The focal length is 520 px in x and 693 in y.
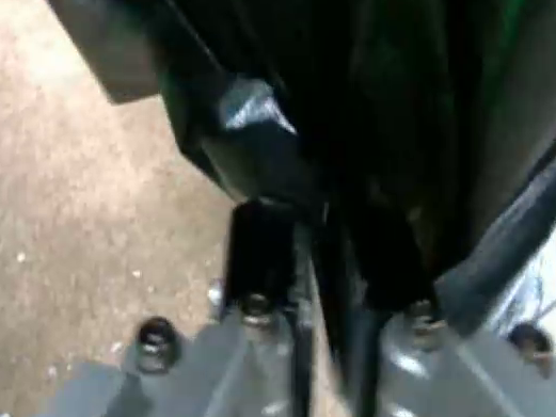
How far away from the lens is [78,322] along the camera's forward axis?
43.0 centimetres

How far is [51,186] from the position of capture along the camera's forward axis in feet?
1.614

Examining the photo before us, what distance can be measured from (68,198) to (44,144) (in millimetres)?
66

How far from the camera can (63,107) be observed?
0.546 meters

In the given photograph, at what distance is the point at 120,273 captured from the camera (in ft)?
1.490

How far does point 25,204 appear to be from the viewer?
0.482 meters

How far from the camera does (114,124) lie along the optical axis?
53.4 centimetres

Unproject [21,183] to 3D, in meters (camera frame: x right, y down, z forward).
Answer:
(-0.245, -0.018, 0.493)

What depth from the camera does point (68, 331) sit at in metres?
0.426

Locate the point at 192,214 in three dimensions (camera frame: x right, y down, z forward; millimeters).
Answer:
(-81, 4, 489)

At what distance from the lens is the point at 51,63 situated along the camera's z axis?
0.581 meters

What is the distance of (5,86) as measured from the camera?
22.04 inches

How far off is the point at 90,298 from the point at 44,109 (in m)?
0.192

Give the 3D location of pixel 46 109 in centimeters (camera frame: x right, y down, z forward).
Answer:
(-24.6, -7.9, 54.4)
